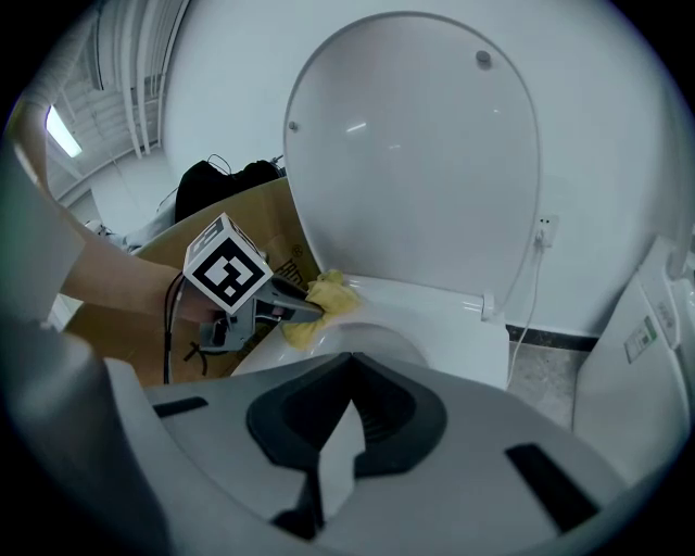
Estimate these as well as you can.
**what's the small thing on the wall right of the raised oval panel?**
It's a white power outlet with a cord plugged in.

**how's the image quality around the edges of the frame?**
It's a fisheye view with strong distortion and dark corners.

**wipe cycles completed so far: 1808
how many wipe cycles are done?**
1808 wipe cycles

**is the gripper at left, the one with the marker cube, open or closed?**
It looks closed on a piece of yellow fabric.

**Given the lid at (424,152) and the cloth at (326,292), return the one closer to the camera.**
The lid.

